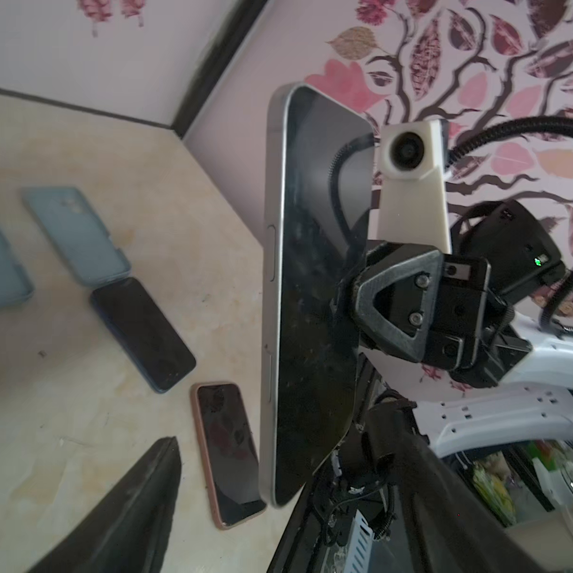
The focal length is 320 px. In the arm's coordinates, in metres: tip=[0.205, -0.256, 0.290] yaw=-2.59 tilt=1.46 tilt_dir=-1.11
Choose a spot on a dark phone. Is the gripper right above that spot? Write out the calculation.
Dark phone: pixel (143, 332)
Where the gripper would land: below the image
Offset right in the image ≈ -0.015 m
Offset up in the image ≈ 0.246 m
Image right, in the arm's axes = (cos(yaw), sin(yaw)) = (cos(-2.59), sin(-2.59)) = (-0.852, -0.524)
Image up, in the arm's axes = (-sin(yaw), cos(yaw)) = (0.524, -0.852)
Move = offset right × image right + offset up × image up = -0.015 × (-0.852, -0.524) + 0.246 × (0.524, -0.852) = (0.142, -0.202) m
Goal = tip + move = (0.205, -0.256) + (0.142, -0.202) = (0.347, -0.458) m
Length of the move = √(0.142² + (-0.202)²) = 0.247 m
Lined up (within 0.02 m)? 0.247 ≥ 0.02, so no
